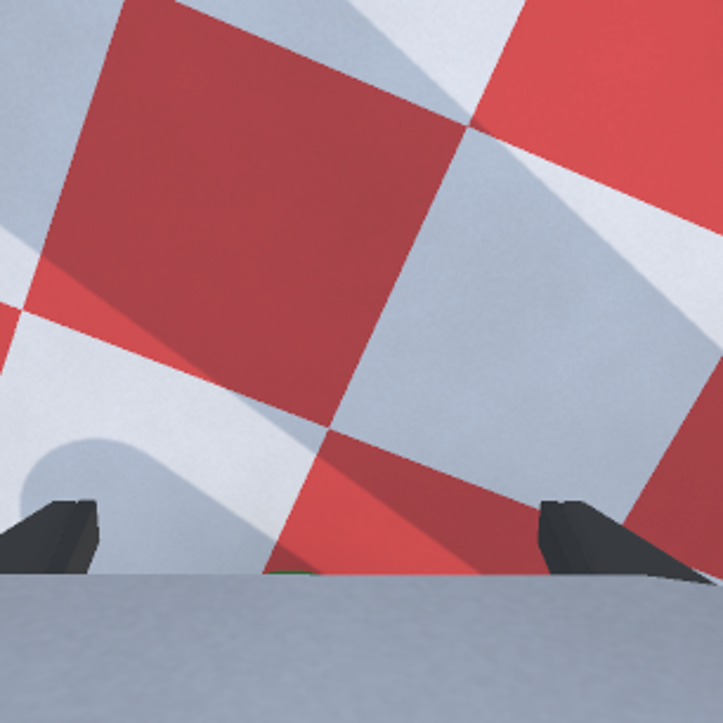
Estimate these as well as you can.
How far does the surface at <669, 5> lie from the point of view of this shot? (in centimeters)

Approx. 14.5 cm.

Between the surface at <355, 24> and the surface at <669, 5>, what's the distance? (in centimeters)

Approx. 4.7 cm.

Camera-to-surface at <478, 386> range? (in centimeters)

Approx. 16.5 cm.

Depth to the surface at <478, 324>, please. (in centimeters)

Approx. 16.1 cm.

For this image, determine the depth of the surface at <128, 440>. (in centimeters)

Approx. 16.6 cm.

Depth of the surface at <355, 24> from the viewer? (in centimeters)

Approx. 14.4 cm.

